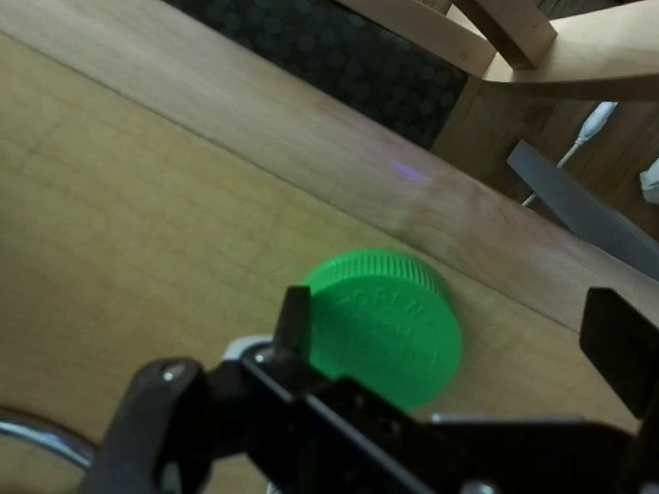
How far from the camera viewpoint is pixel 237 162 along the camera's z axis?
0.16 meters

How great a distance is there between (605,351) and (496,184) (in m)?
0.87

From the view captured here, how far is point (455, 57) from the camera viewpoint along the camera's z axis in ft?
1.48

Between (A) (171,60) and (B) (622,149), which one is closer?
(A) (171,60)

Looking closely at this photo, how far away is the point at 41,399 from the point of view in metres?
0.21

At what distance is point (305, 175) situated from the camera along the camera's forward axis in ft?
0.54

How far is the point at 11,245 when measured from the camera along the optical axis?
0.18 meters

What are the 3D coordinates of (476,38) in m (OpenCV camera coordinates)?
(0.130, -0.186, 0.443)

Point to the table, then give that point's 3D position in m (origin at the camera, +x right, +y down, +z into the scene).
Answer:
[134,226], at (-0.066, -0.007, 0.173)

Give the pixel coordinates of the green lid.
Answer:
(388,330)

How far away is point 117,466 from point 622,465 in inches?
3.09

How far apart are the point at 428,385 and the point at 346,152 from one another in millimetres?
85

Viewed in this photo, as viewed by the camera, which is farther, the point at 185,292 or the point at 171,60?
the point at 185,292

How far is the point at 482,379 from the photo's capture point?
0.19 meters

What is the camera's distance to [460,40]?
1.455ft

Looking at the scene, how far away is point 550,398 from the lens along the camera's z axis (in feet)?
0.64

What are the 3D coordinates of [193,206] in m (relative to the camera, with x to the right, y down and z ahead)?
(-0.045, -0.014, 0.169)

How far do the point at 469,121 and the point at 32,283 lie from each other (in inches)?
33.71

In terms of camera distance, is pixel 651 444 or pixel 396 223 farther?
pixel 396 223
